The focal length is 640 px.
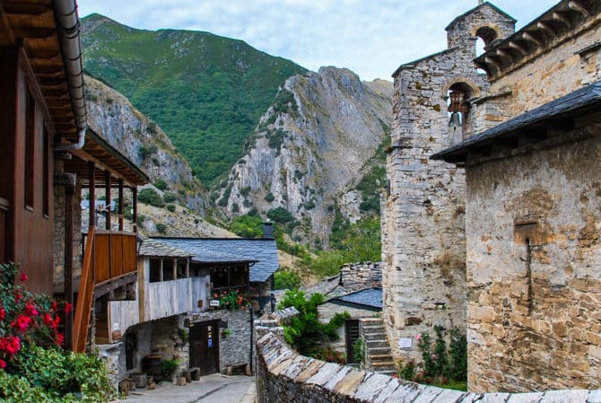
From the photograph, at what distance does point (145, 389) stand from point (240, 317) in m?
6.83

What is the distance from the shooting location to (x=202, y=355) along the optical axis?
84.7 ft

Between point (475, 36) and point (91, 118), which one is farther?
point (91, 118)

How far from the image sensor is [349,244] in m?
57.0

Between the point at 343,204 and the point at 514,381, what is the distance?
68.5 meters

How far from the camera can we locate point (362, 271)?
28202mm

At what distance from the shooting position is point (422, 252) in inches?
600

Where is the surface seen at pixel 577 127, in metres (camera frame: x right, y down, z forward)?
(2.87, -0.77, 6.42)

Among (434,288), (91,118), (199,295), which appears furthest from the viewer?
(91,118)

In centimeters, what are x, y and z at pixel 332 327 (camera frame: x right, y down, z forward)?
(93, 360, 1841)

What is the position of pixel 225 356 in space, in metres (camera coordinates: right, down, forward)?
(-2.98, 6.26, 26.35)

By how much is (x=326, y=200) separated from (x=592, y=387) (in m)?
73.3

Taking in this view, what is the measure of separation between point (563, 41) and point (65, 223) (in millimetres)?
9018

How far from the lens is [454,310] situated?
15.2 meters

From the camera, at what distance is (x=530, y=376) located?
24.6ft

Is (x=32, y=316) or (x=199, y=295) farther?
(x=199, y=295)

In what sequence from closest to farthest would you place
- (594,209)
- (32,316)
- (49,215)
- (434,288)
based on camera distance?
(32,316) → (594,209) → (49,215) → (434,288)

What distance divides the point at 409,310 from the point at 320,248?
2213 inches

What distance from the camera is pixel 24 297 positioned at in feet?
14.3

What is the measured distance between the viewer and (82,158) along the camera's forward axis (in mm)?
10377

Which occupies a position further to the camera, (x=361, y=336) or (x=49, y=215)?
(x=361, y=336)

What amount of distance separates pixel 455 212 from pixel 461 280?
166 centimetres

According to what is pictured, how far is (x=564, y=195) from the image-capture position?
675 cm
